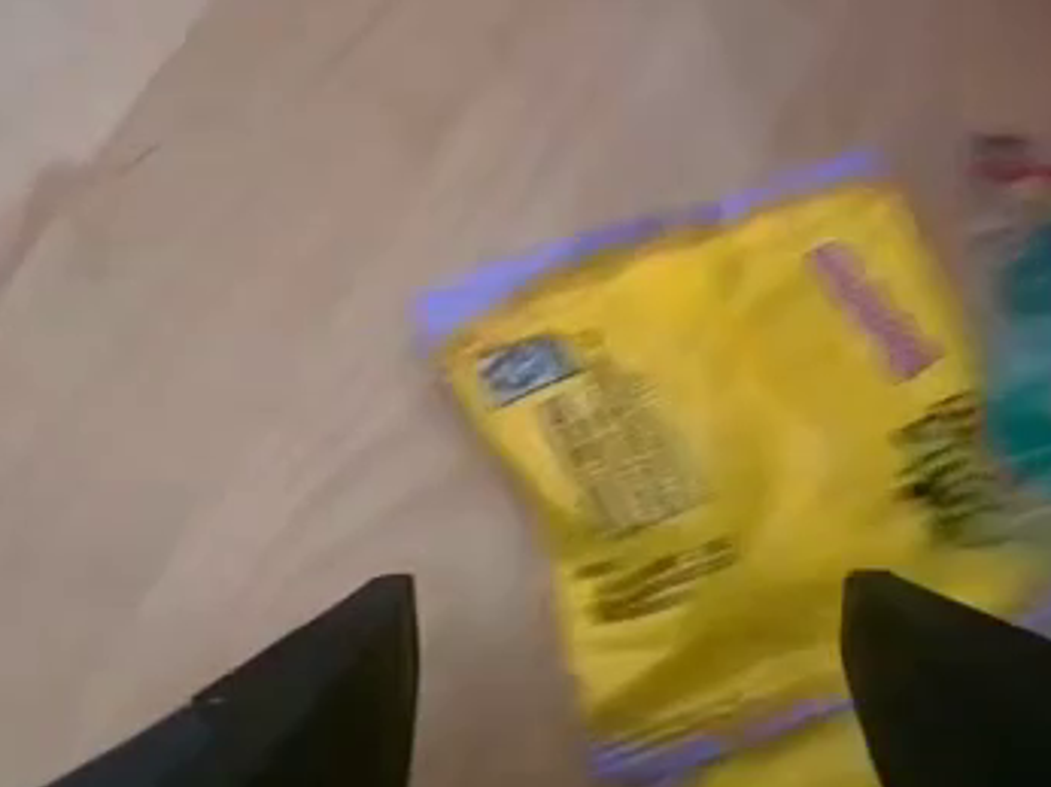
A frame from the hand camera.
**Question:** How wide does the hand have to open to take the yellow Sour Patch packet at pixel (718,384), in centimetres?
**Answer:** About 7.1 cm, judging by the image.

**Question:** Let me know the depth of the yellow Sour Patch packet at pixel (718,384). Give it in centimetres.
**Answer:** The yellow Sour Patch packet at pixel (718,384) sits about 14.7 cm away.

